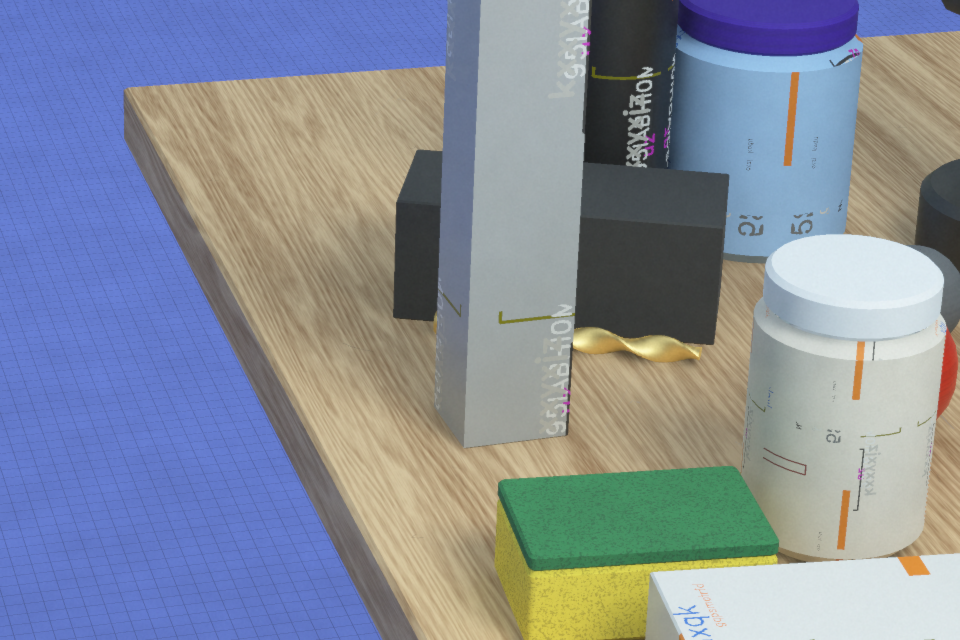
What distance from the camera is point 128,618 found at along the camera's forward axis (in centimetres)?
231.6

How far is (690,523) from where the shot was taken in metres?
0.98

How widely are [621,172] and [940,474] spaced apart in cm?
20.7

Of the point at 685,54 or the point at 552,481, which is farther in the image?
the point at 685,54

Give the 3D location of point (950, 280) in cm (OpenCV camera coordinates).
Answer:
(19.0, -1.6, 117.7)

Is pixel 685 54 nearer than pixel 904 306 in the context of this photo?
No

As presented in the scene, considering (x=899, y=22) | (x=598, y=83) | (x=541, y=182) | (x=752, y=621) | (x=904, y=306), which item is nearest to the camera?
(x=752, y=621)

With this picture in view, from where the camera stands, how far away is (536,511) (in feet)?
3.23

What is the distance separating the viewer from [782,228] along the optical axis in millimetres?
1260

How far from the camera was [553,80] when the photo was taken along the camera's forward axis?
1.05 metres

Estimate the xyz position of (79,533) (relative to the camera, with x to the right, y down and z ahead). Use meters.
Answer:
(-0.335, 0.179, 2.438)

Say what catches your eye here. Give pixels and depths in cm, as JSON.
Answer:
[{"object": "sponge", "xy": [614, 543], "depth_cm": 96.7}]

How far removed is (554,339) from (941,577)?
0.671 ft

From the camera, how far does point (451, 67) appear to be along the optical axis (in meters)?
1.07

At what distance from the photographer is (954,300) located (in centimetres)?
117.7

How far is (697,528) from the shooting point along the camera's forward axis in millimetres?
978

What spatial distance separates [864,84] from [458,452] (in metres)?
0.47
